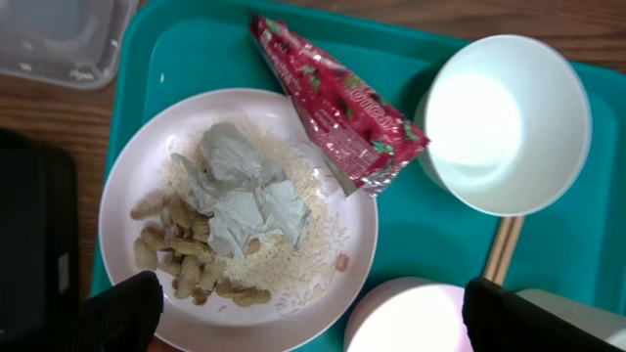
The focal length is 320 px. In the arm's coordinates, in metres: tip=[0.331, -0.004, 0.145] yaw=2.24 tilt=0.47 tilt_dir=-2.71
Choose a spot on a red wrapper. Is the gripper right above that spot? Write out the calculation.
Red wrapper: pixel (370, 141)
Where the gripper would land: (292, 234)
Gap right in the picture ≈ 0.046 m
Gap up in the picture ≈ 0.055 m
Picture right, in the arm's axes = (cos(yaw), sin(yaw)) = (cos(2.24), sin(2.24)) = (-0.620, 0.784)
Picture up, in the arm's axes = (-sin(yaw), cos(yaw)) = (-0.784, -0.620)
Move = gap right × picture right + gap up × picture up = 0.046 × (-0.620, 0.784) + 0.055 × (-0.784, -0.620) = (-0.072, 0.002) m
Goal = tip + move = (0.331, -0.004) + (-0.072, 0.002) = (0.259, -0.002) m
Length of the move = √((-0.072)² + 0.002²) = 0.072 m
Lined up (within 0.02 m)? 0.072 ≥ 0.02, so no
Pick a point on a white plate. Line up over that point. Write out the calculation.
White plate: pixel (197, 328)
Where the gripper would land: (292, 234)
Gap right in the picture ≈ -0.065 m
Gap up in the picture ≈ -0.075 m
Picture right, in the arm's axes = (cos(yaw), sin(yaw)) = (cos(2.24), sin(2.24)) = (-0.620, 0.784)
Picture up, in the arm's axes = (-sin(yaw), cos(yaw)) = (-0.784, -0.620)
Move = gap right × picture right + gap up × picture up = -0.065 × (-0.620, 0.784) + (-0.075) × (-0.784, -0.620) = (0.099, -0.004) m
Goal = tip + move = (0.331, -0.004) + (0.099, -0.004) = (0.430, -0.008) m
Length of the move = √(0.099² + (-0.004)²) = 0.099 m
Lined up to begin with (within 0.02 m)? 0.099 ≥ 0.02, so no
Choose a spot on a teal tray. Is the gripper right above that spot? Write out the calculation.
Teal tray: pixel (188, 44)
Where the gripper would land: (292, 234)
Gap right in the picture ≈ -0.074 m
Gap up in the picture ≈ 0.127 m
Picture right, in the arm's axes = (cos(yaw), sin(yaw)) = (cos(2.24), sin(2.24)) = (-0.620, 0.784)
Picture up, in the arm's axes = (-sin(yaw), cos(yaw)) = (-0.784, -0.620)
Move = gap right × picture right + gap up × picture up = -0.074 × (-0.620, 0.784) + 0.127 × (-0.784, -0.620) = (-0.054, -0.137) m
Goal = tip + move = (0.331, -0.004) + (-0.054, -0.137) = (0.277, -0.141) m
Length of the move = √((-0.054)² + (-0.137)²) = 0.147 m
Lined up (within 0.02 m)? 0.147 ≥ 0.02, so no
